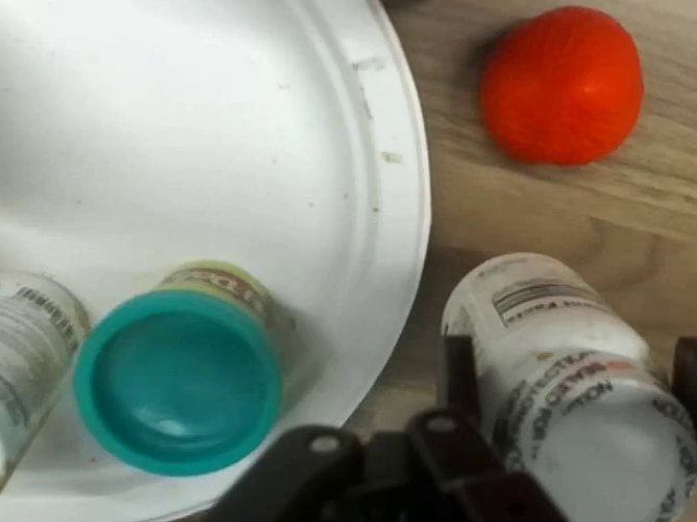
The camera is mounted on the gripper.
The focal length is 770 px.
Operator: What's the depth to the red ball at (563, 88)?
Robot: 7.6 inches from the camera.
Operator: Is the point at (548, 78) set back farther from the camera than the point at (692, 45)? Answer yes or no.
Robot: no
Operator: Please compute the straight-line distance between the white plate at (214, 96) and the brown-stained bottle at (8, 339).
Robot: My estimate is 3.4 inches.
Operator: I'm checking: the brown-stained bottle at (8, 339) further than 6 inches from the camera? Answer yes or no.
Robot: yes
